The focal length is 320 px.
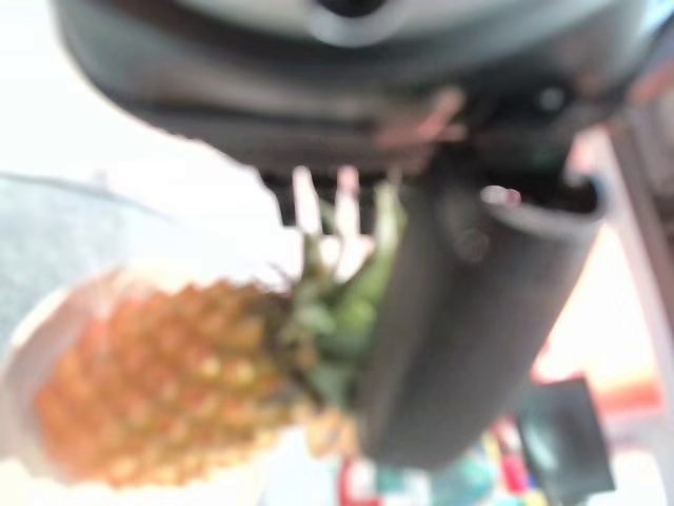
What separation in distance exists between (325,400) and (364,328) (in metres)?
0.03

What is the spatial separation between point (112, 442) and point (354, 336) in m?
0.10

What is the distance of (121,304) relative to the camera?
0.453ft

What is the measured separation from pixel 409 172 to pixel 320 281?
0.05 m

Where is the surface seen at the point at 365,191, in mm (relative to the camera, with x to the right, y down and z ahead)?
(5, -25, 106)

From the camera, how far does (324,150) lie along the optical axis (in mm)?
61

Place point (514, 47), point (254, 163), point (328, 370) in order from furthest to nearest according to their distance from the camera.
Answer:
1. point (328, 370)
2. point (254, 163)
3. point (514, 47)

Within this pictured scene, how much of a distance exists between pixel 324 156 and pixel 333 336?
2.30 inches

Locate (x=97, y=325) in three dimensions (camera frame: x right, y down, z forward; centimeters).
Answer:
(-10.7, 2.5, 13.4)

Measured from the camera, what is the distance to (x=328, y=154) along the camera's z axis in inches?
2.49

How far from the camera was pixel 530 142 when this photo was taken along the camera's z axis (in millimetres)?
54

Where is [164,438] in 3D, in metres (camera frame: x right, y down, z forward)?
(-0.067, 0.061, 0.114)

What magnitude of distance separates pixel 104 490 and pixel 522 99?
0.593 feet

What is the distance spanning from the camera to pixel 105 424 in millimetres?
116

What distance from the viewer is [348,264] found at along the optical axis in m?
0.12

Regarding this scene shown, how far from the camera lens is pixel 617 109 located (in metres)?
0.05

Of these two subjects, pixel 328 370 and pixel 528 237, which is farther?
pixel 328 370

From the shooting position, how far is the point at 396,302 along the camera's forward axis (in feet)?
0.21

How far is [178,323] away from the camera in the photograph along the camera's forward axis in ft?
0.40

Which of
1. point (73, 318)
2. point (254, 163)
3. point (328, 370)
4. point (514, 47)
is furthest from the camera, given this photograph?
point (73, 318)

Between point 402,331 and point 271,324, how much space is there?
0.197 ft

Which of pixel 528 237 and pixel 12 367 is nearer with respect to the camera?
pixel 528 237

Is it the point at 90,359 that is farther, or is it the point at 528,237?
the point at 90,359
